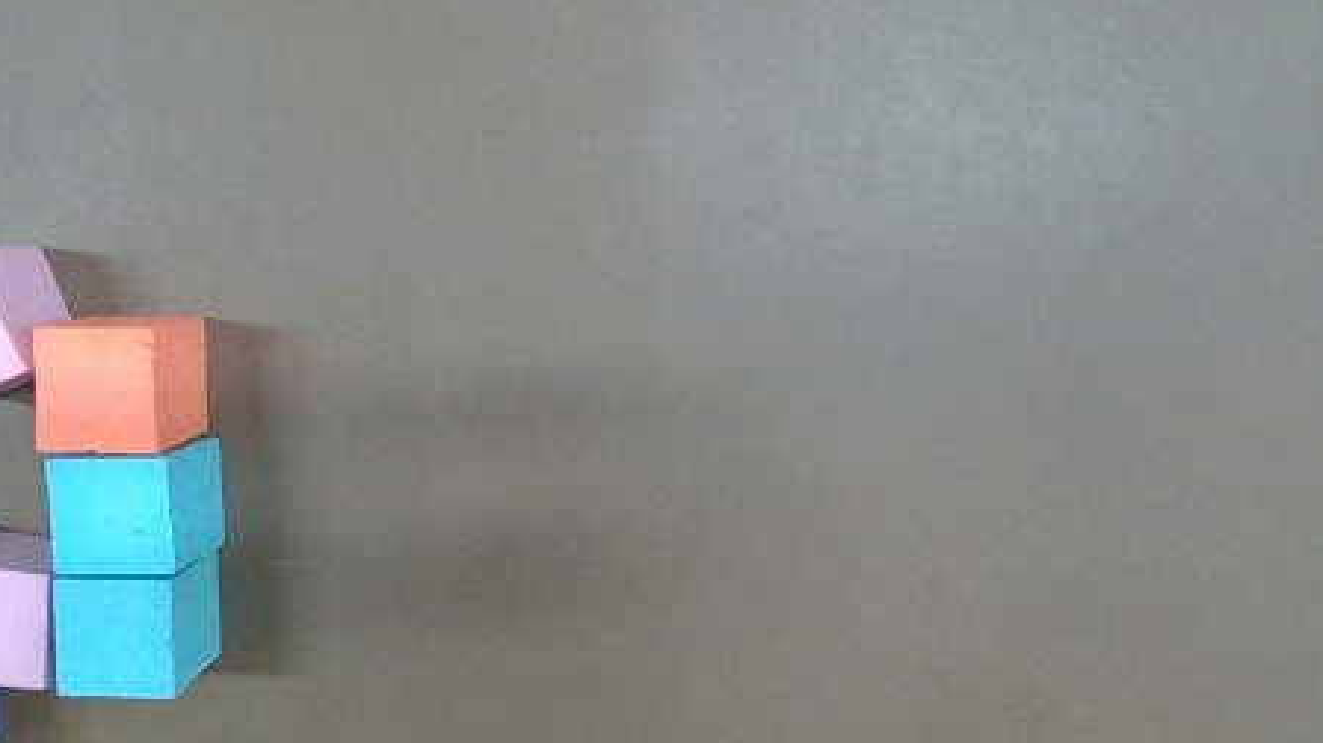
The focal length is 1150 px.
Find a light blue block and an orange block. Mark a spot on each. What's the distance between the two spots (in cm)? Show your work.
Light blue block: at (134, 516), depth ≈ 56.0 cm
Orange block: at (119, 380), depth ≈ 54.9 cm
Difference across the image ≈ 6.7 cm
Depth difference = 56.0 − 54.9 = 1.1 cm
Straight-line distance = √(difference across the image² + depth difference²) = √(6.7² + 1.1²) = 6.8 cm
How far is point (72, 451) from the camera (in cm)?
56.5
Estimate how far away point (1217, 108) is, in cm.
58.6
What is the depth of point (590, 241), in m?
0.598
